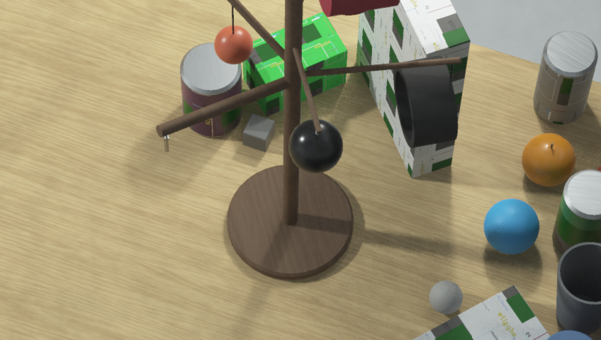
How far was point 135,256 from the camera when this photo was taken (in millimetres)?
2545

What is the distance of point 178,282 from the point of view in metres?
2.528

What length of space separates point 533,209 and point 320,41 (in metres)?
0.335

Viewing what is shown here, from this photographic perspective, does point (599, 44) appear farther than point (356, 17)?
Yes

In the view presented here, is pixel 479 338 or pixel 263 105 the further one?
pixel 263 105

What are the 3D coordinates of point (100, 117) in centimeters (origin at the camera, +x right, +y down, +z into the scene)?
(-24.9, -6.5, 263.7)

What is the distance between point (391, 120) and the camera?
2.602 m

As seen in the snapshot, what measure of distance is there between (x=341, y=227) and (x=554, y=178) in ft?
0.867

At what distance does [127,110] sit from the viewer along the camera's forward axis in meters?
2.643

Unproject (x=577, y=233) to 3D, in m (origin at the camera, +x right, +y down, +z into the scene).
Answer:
(0.325, 0.074, 2.479)

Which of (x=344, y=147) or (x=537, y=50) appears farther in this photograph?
(x=537, y=50)

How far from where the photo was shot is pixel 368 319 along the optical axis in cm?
250.8

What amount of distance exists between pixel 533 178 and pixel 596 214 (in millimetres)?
146

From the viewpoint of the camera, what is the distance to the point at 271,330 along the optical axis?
2.499 m

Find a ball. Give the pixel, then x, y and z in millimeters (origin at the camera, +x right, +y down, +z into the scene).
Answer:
(446,297), at (171, 149, 2481)

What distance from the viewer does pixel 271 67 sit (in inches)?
101.74

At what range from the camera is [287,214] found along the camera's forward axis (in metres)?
2.529

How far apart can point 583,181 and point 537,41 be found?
1.070 metres
